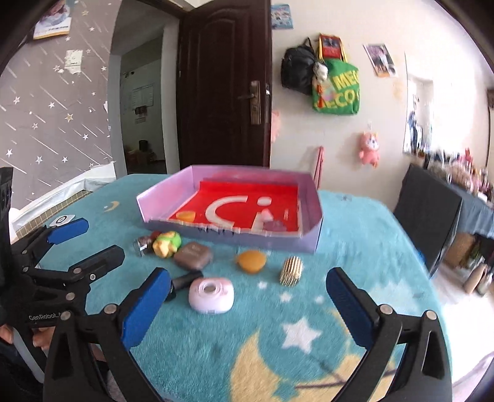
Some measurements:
Imagine showing someone this image flipped left-to-right; which object would they see farther left, the green-capped toy or the gold studded cylinder located at [292, 270]?
Answer: the gold studded cylinder
If this photo is mirrored horizontally, which side of the green-capped toy will the gold studded cylinder located at [292, 270] be on, right or left?
Answer: left
